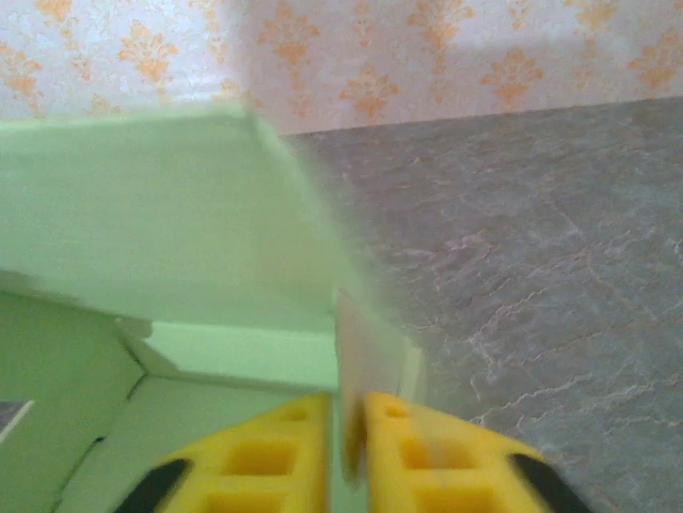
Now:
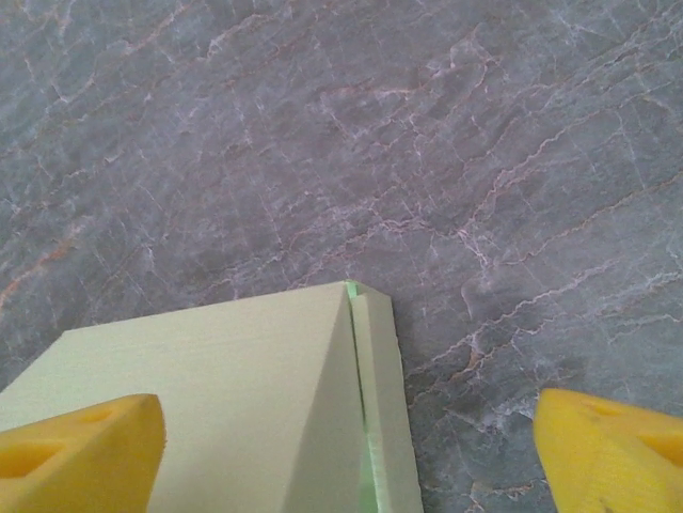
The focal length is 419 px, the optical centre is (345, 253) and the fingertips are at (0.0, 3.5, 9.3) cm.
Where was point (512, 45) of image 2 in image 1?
[505, 242]
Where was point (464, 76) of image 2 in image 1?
[472, 252]
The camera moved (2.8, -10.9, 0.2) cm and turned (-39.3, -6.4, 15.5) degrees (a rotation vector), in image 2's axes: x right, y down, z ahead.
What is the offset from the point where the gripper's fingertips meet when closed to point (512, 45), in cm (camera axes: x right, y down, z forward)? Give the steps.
Match in image 1: (505, 242)
Lens distortion: small
Corrected for the turn = (505, 242) rotated by (39.3, 6.4, -15.5) degrees = (574, -201)
Disparity in y = -201 − 45 = -246 px
Pixels from centre = -201 − 253 = -454 px
Depth = (focal length × move down − pixels from centre × move ahead) ÷ disparity = (419 × (-10.9) − (-454) × 0.2) ÷ (-246) = (-4567.1 − (-90.8)) ÷ (-246) = -4476.3 ÷ (-246) = 18.2 cm
Right of the camera = (x − centre x) × depth ÷ focal length = (512 − 345) × 18.2 ÷ 419 = 7.3 cm
Down from the camera = (y − centre y) × depth ÷ focal length = (45 − 253) × 18.2 ÷ 419 = -9.0 cm
Offset = (right, down, depth) − fingertips = (7.3, -9.0, 18.2) − (0.0, 3.5, 9.3) = (7.3, -12.5, 8.9) cm
Between the fingers? no
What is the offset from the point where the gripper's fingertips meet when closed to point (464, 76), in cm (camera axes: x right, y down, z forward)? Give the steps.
Match in image 1: (472, 252)
Lens distortion: small
Corrected for the turn = (472, 252) rotated by (39.3, 6.4, -15.5) degrees = (524, -162)
Disparity in y = -162 − 76 = -238 px
Pixels from centre = -162 − 253 = -415 px
Depth = (focal length × move down − pixels from centre × move ahead) ÷ disparity = (419 × (-10.9) − (-415) × 0.2) ÷ (-238) = (-4567.1 − (-83)) ÷ (-238) = -4484.1 ÷ (-238) = 18.8 cm
Right of the camera = (x − centre x) × depth ÷ focal length = (464 − 345) × 18.8 ÷ 419 = 5.3 cm
Down from the camera = (y − centre y) × depth ÷ focal length = (76 − 253) × 18.8 ÷ 419 = -7.9 cm
Offset = (right, down, depth) − fingertips = (5.3, -7.9, 18.8) − (0.0, 3.5, 9.3) = (5.3, -11.4, 9.5) cm
Between the fingers? no
